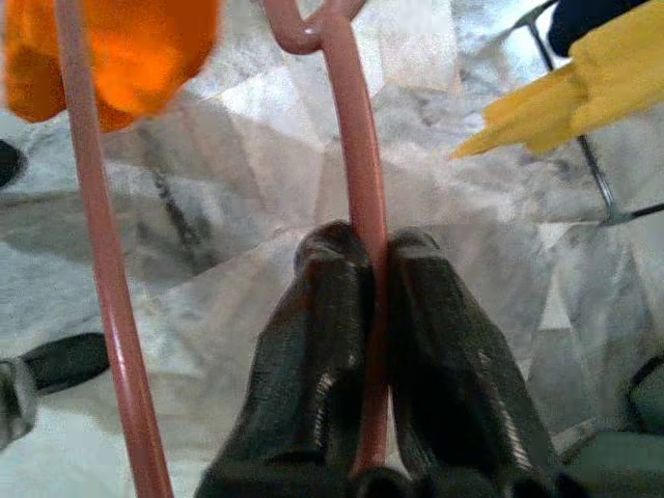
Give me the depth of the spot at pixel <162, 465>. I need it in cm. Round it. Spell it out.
Twelve centimetres

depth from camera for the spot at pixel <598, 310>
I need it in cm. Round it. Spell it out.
One hundred one centimetres

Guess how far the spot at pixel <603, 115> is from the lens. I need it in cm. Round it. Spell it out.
Fifty-six centimetres

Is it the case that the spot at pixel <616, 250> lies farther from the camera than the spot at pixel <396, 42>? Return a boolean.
True

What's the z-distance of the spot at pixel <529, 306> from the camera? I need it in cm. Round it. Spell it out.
Ninety-four centimetres

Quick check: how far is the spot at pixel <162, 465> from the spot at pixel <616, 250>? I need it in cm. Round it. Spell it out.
One hundred twenty-two centimetres

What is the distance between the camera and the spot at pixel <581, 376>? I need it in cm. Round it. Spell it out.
Ninety-six centimetres

